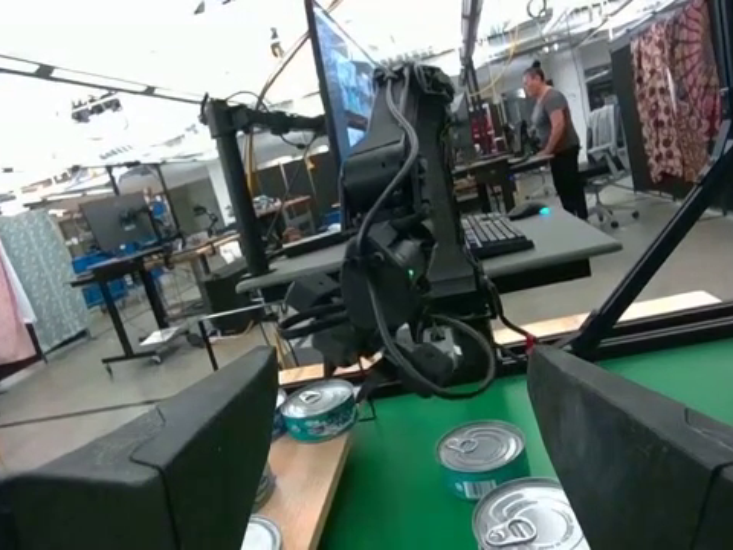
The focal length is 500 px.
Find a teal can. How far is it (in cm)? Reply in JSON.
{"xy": [319, 407], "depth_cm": 55.1}
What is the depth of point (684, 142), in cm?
411.1
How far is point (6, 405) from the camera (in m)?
4.20
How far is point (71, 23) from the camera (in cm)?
352.7
